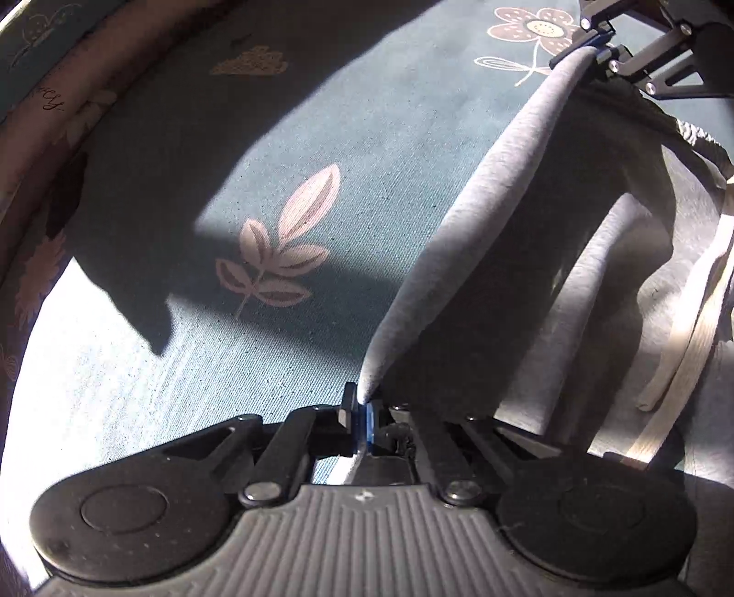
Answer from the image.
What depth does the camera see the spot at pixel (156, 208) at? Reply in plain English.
Around 24.6cm.
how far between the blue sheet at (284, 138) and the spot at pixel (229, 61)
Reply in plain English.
My estimate is 21.8cm.
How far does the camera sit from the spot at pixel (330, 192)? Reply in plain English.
I'd estimate 21.0cm.
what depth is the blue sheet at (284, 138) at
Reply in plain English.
It's 23.7cm away.
